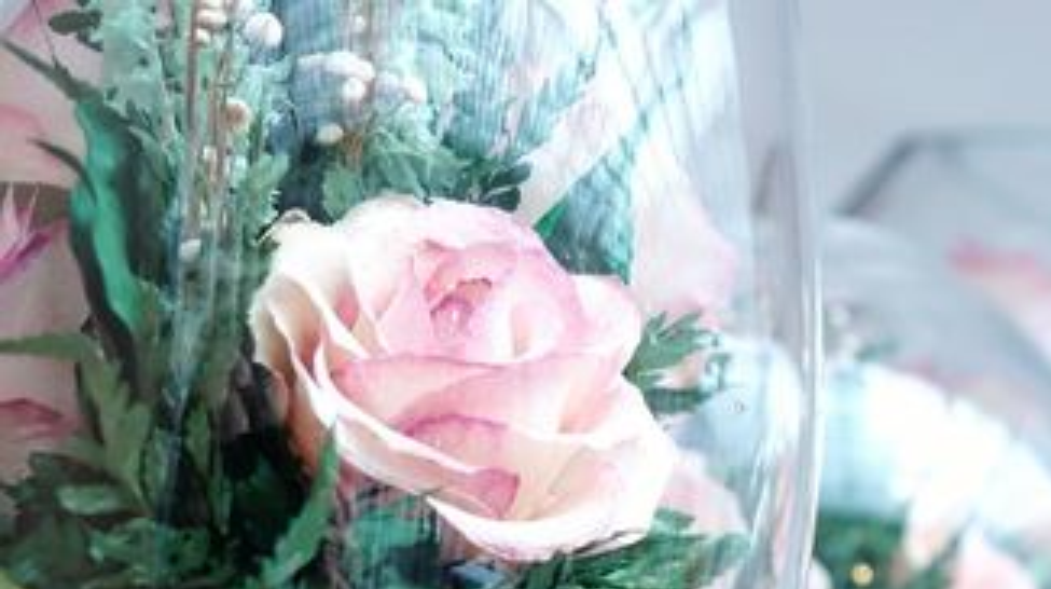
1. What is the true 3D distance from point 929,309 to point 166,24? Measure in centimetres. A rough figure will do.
roughly 39 cm
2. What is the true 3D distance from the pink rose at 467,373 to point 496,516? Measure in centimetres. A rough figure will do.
roughly 2 cm
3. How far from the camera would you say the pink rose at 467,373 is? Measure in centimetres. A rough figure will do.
roughly 63 cm
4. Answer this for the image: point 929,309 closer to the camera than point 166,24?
no
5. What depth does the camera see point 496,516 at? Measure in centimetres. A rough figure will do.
roughly 63 cm
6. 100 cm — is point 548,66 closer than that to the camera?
yes
